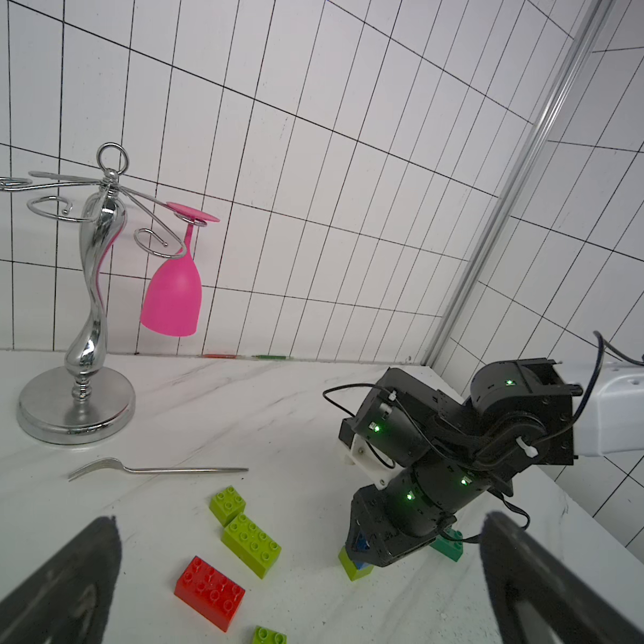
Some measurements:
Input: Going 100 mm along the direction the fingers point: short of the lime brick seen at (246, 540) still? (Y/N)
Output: Y
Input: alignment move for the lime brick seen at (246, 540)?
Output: 50 mm to the left, 301 mm down
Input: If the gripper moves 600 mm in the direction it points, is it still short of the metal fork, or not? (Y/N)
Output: N
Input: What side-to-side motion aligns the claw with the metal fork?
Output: 231 mm to the left
